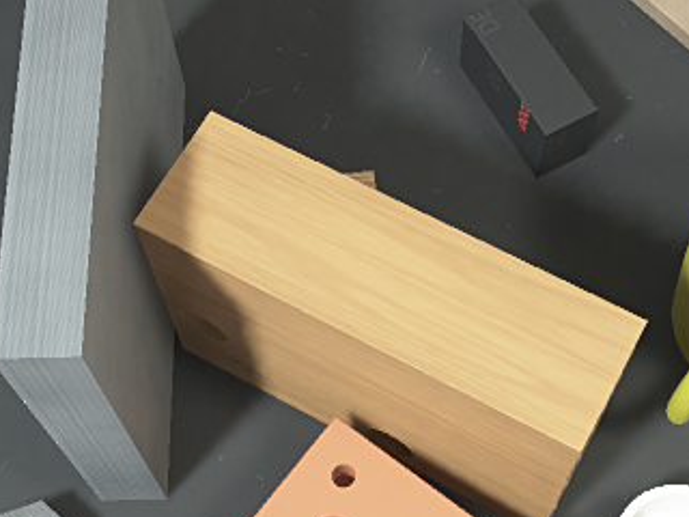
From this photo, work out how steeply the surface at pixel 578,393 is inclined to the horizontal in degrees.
0
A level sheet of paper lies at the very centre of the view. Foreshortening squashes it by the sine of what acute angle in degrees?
65
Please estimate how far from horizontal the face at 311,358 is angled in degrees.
90
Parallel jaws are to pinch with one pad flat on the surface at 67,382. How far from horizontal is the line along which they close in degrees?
0
